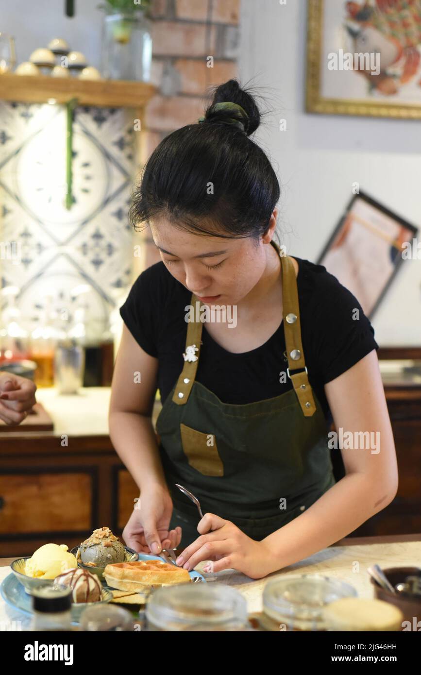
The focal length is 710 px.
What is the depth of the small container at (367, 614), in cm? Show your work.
Opposite edges: (322, 615), (402, 615)
Real size ≈ 8.8 cm
Size in pixels = 402 - 322 = 80 px
Distance = focal length · real size / size in pixels = 710 · 8.8 / 80 = 78.1 cm
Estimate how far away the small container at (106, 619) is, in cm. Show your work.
Opposite edges: (79, 618), (133, 618)
Real size ≈ 6.2 cm
Size in pixels = 133 - 79 = 54 px
Distance = focal length · real size / size in pixels = 710 · 6.2 / 54 = 81.5 cm
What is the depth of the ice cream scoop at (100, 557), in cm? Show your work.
Opposite edges: (81, 567), (115, 535)
Real size ≈ 8.4 cm
Size in pixels = √((115 - 81)² + (567 - 535)²) = 47 px
Distance = focal length · real size / size in pixels = 710 · 8.4 / 47 = 126.9 cm
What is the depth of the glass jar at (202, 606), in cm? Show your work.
Opposite edges: (145, 606), (247, 606)
Real size ≈ 11.3 cm
Size in pixels = 247 - 145 = 102 px
Distance = focal length · real size / size in pixels = 710 · 11.3 / 102 = 78.7 cm
